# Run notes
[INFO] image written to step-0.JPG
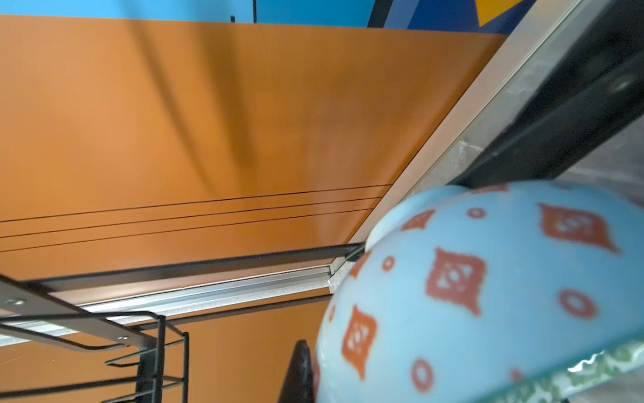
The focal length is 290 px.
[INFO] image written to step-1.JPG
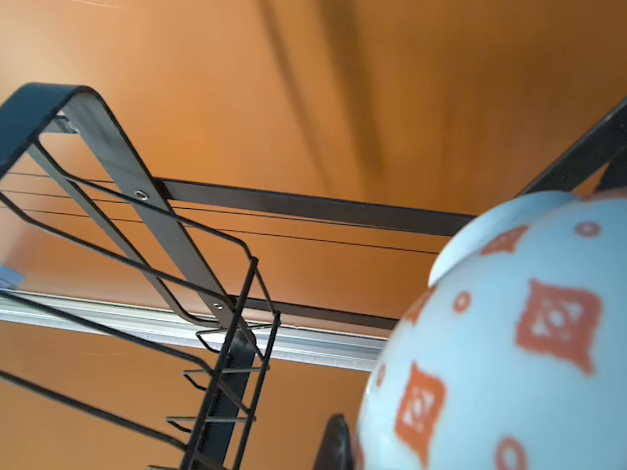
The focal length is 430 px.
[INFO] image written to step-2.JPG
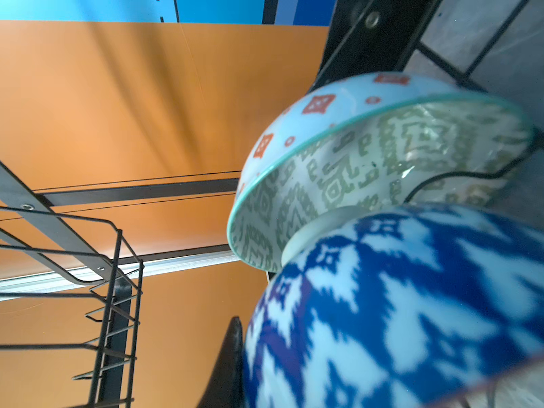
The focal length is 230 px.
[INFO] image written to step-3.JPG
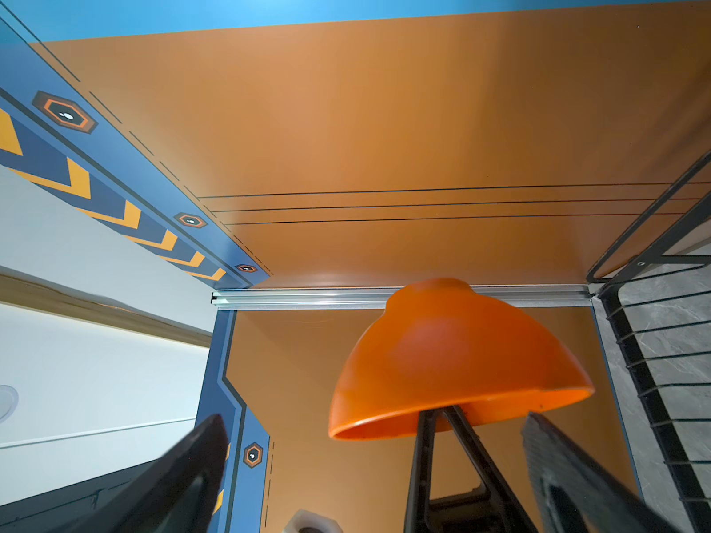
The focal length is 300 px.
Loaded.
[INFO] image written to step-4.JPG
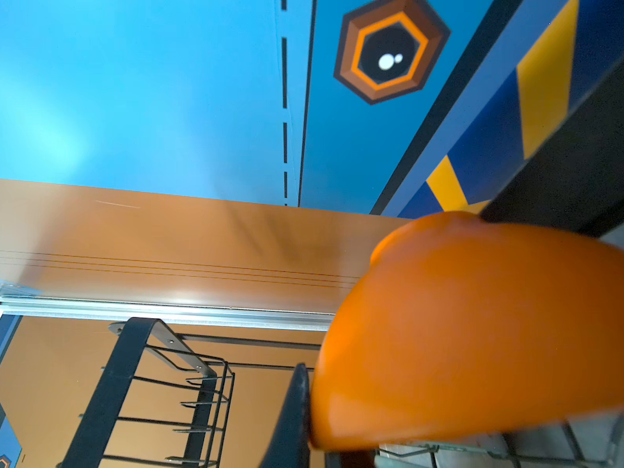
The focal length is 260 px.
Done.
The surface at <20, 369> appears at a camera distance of seventy-one centimetres.
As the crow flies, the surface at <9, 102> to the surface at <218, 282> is thirty-nine centimetres.
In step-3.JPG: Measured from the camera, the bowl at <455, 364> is ten centimetres away.
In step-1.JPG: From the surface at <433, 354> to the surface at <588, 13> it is eighteen centimetres.
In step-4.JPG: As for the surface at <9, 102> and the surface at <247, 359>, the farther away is the surface at <247, 359>.
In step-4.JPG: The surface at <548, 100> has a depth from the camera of twelve centimetres.
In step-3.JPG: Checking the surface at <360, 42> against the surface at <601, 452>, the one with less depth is the surface at <360, 42>.
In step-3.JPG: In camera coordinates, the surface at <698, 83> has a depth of twenty-four centimetres.
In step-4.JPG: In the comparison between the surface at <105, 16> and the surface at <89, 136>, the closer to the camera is the surface at <105, 16>.
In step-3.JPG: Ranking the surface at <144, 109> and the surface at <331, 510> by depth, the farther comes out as the surface at <331, 510>.
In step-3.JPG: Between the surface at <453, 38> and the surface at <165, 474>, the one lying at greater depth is the surface at <453, 38>.
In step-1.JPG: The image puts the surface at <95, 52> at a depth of twenty-six centimetres.
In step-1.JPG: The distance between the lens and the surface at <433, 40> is twenty centimetres.
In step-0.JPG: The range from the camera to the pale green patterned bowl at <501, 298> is five centimetres.
